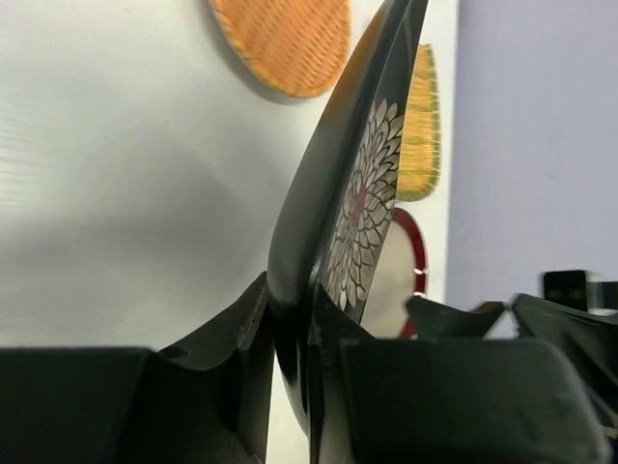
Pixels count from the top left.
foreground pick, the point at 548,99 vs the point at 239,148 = The point at 239,148
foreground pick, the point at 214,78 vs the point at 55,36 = The point at 55,36
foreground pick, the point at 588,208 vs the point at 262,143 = The point at 262,143
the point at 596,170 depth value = 58.0 centimeters
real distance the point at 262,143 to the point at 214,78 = 6.6 centimeters
